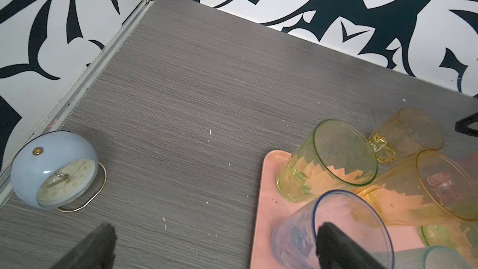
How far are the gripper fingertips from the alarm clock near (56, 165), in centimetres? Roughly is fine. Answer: 23
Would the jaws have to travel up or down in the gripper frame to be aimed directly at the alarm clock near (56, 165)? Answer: down
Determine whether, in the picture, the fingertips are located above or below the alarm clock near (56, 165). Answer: below
